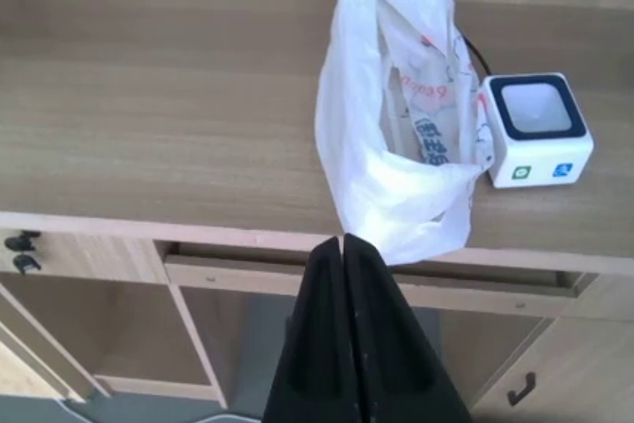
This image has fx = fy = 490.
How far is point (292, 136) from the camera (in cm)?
59.0
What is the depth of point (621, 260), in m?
0.501
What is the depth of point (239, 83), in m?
0.645
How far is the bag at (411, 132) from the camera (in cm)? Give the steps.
Actual span ≈ 18.6 cm
Edges: (316, 132), (490, 132)
Span in pixels = 490 − 316 = 174 px
Depth = focal length × actual span ÷ span in pixels = 490 × 18.6 ÷ 174 = 52.4 cm
